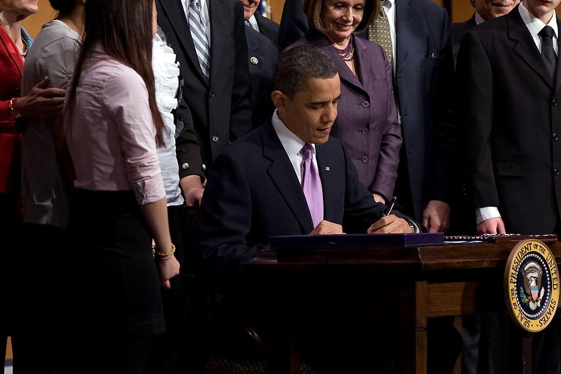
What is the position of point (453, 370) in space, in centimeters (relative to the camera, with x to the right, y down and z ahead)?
(48, 51, 780)

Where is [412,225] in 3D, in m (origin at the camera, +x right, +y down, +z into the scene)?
(0.37, 0.11, 7.88)

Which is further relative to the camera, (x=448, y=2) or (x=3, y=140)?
(x=448, y=2)

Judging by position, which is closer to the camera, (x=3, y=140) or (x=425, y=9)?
(x=3, y=140)

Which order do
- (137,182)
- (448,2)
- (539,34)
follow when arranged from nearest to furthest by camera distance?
(137,182) → (539,34) → (448,2)

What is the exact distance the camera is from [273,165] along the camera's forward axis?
296 inches

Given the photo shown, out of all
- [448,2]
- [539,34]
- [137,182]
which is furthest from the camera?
[448,2]

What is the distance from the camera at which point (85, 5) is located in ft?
22.8

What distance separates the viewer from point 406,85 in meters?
9.22

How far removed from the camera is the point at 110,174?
257 inches

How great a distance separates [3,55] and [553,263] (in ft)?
5.07

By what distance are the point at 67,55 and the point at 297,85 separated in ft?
2.45

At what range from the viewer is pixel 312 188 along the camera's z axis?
7.67m

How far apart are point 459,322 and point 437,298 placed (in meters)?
1.55

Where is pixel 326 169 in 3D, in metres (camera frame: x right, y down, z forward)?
(0.13, -0.05, 7.75)

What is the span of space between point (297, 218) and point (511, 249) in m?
0.92

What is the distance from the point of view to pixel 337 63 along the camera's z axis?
28.4 feet

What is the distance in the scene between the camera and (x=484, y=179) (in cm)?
893

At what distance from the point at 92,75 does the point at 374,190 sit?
2.40 metres

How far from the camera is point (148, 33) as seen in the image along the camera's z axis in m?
6.69

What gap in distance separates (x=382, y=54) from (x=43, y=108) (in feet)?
7.85

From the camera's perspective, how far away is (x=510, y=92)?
9.08 meters

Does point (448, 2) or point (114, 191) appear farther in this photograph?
point (448, 2)
